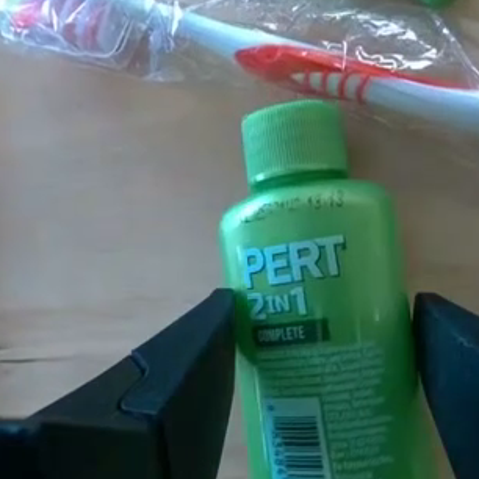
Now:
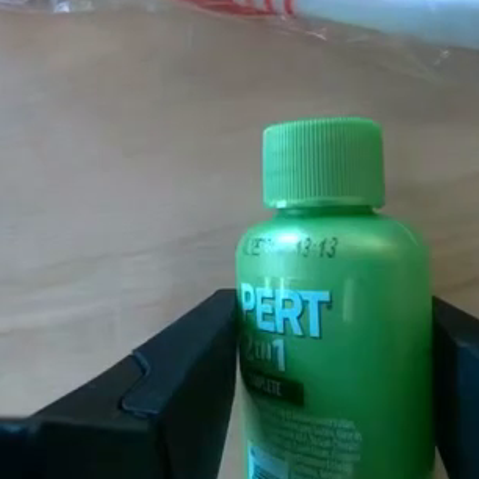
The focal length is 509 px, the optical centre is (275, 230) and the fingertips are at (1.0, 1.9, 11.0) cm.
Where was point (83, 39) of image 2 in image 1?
[169, 106]
